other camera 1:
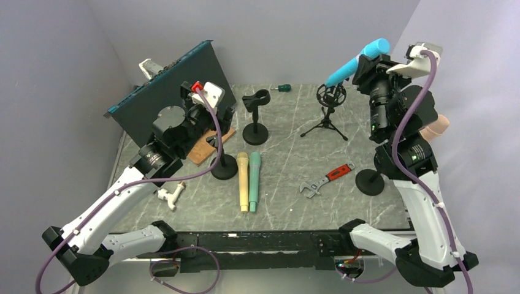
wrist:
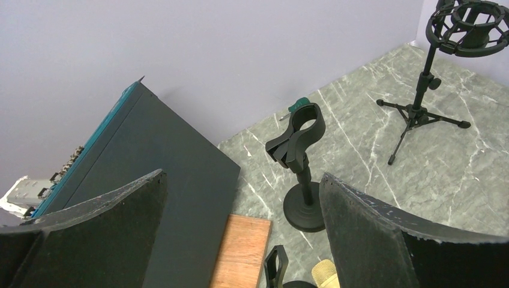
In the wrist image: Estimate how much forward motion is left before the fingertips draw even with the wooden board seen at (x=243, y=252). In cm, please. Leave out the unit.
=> 7.4
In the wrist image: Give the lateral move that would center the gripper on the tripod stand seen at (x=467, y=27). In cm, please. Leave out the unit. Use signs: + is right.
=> 26.5
